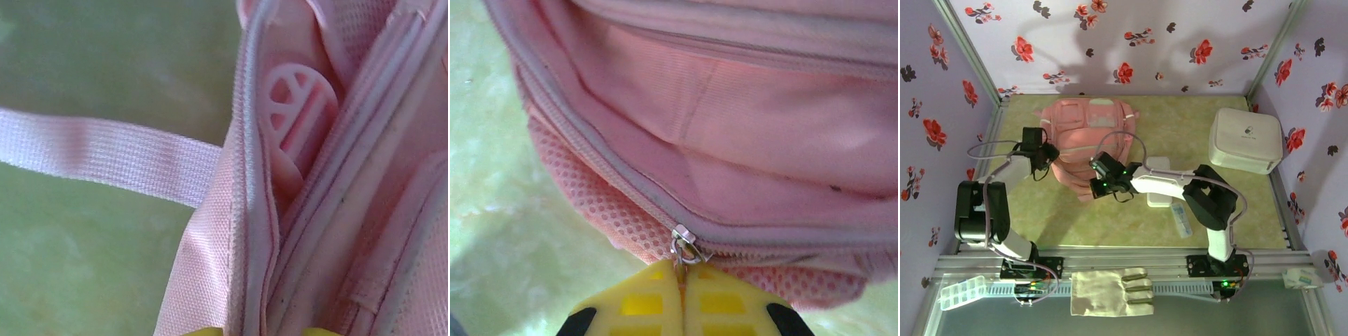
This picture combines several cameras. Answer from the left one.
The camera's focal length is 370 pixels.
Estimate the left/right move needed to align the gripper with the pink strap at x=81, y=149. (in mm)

63 mm left, approximately.

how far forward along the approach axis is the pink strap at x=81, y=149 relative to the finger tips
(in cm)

Close to 5 cm.

